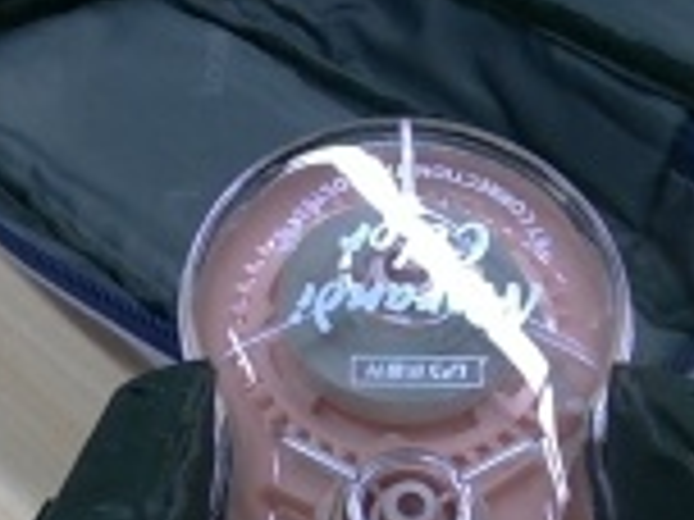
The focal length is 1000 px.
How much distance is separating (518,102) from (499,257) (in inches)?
6.40

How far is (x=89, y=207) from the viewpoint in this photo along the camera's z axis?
24.1 centimetres

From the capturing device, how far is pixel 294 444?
94mm

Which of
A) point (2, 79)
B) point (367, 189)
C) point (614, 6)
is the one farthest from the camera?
point (2, 79)

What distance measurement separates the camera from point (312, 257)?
104 mm

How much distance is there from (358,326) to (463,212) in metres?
0.02

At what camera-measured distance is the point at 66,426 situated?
21.6cm

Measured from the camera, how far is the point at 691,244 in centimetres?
22.9

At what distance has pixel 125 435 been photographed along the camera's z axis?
8.0 cm

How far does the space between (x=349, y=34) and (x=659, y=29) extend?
0.09 metres

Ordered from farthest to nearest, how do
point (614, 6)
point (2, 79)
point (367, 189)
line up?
1. point (2, 79)
2. point (614, 6)
3. point (367, 189)

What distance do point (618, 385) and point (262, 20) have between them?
22.7cm

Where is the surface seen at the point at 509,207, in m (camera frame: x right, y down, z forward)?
(0.017, -0.005, 0.105)

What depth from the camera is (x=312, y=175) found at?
11.3cm

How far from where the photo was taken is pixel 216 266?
0.350 ft

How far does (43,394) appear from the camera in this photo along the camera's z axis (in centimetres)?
22.1

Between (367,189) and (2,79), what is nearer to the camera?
(367,189)

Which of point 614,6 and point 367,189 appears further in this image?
point 614,6

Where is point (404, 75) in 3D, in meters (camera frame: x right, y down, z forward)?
(0.015, -0.050, 0.280)

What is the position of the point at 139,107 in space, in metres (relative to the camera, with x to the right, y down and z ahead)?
(-0.056, -0.041, 0.274)

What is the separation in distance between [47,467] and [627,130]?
0.15m

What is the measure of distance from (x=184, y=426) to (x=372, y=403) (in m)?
0.02
